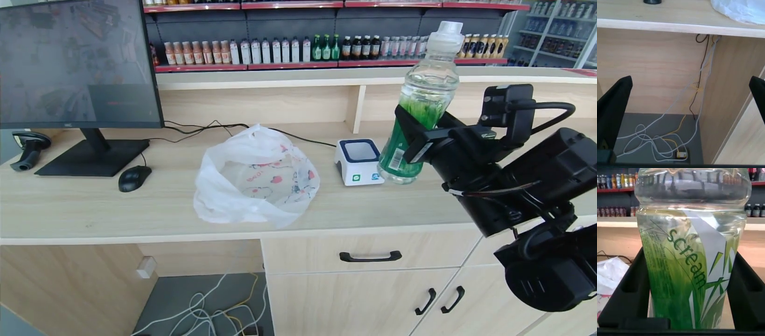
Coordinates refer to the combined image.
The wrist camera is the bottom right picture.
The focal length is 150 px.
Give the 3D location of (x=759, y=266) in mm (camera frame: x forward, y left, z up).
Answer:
(574, -291, -53)

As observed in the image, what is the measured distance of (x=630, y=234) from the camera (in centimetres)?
66.3

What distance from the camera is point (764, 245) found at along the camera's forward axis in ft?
1.827

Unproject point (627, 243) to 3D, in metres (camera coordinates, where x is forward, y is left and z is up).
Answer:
(0.679, 0.244, 0.041)

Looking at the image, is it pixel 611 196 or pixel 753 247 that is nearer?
pixel 753 247

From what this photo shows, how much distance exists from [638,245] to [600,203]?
6.988 feet

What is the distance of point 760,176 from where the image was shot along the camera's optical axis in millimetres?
1828

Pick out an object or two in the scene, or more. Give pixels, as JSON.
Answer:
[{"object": "bottle", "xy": [690, 256]}]

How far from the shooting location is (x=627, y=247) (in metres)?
0.685

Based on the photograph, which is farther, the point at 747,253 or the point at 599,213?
the point at 599,213

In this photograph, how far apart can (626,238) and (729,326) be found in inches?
21.25

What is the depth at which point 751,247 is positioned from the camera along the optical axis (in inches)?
22.19

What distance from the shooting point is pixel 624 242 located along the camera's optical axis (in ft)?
2.236

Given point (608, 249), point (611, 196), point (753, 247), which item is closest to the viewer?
point (753, 247)

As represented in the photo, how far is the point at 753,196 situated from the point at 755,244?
5.520 ft

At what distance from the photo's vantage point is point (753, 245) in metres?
0.564

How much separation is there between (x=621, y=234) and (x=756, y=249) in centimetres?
55.9

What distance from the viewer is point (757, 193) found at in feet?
6.356
